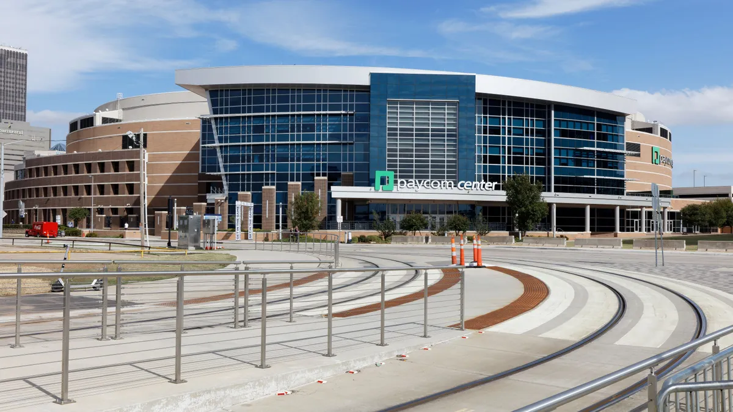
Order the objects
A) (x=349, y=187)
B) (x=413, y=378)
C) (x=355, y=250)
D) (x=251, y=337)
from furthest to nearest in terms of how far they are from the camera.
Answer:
(x=349, y=187), (x=355, y=250), (x=251, y=337), (x=413, y=378)

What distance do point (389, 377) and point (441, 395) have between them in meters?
1.00

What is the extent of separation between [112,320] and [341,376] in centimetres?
446

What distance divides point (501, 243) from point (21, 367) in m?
55.3

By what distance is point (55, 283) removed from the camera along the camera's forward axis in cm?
1283

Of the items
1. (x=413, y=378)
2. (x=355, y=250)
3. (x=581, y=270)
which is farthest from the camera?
(x=355, y=250)

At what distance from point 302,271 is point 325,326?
2.48m

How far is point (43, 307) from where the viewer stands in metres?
13.1

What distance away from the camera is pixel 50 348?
7.95 metres

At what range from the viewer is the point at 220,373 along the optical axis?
7227 millimetres

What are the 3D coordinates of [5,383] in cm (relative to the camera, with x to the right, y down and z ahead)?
(-354, 173, 626)

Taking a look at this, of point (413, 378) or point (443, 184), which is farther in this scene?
point (443, 184)

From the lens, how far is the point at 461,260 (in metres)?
24.3

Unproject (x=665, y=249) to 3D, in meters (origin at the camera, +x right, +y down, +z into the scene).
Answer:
(22.66, 3.29, 48.47)

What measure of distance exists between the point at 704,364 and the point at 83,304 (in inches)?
370

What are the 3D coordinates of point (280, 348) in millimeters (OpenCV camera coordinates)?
(-1215, 2009, 8992)

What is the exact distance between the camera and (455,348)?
384 inches

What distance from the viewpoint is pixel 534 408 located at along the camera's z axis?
9.80ft

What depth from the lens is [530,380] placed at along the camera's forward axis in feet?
25.6

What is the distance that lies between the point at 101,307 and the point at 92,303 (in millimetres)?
628

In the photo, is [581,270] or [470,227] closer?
[581,270]

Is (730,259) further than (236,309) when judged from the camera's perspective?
Yes

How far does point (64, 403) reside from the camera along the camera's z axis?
5.70 metres
